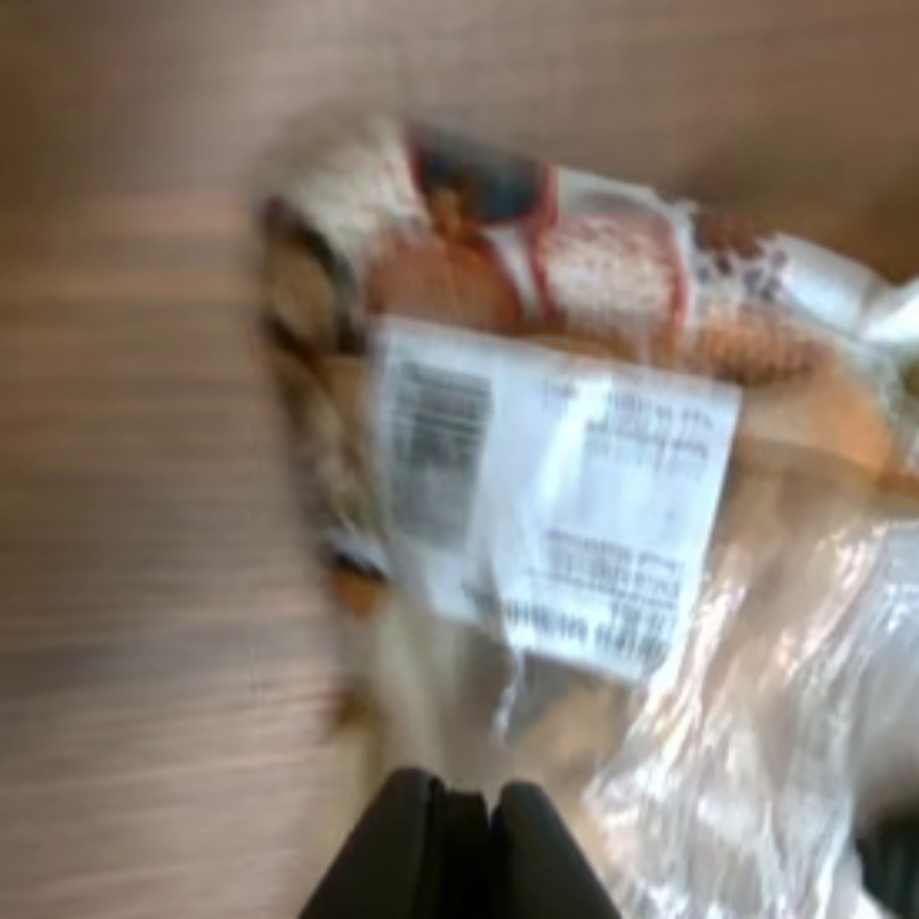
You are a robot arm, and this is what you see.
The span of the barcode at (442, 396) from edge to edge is 0.6 in.
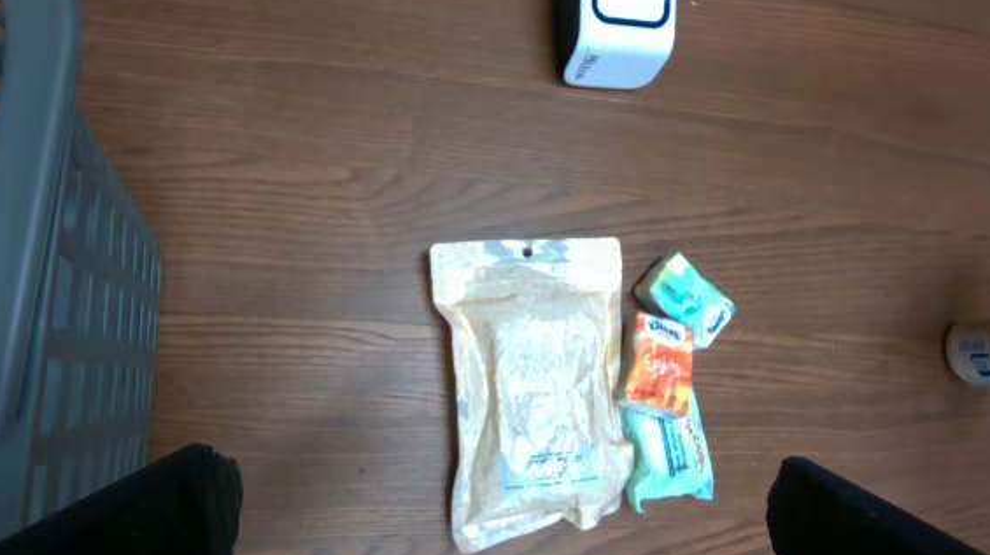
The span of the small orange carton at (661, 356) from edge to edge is 1.9 in.
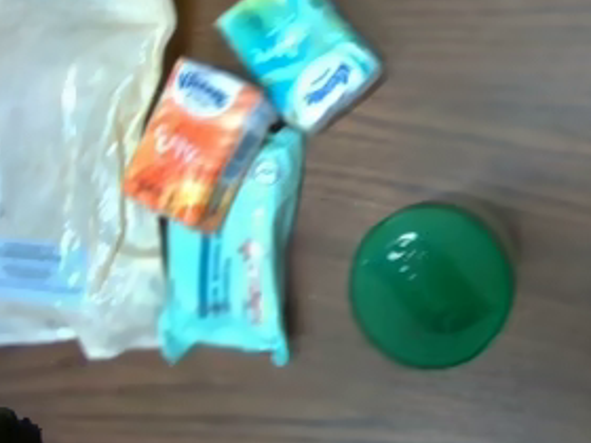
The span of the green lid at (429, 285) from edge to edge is 2.5 in.
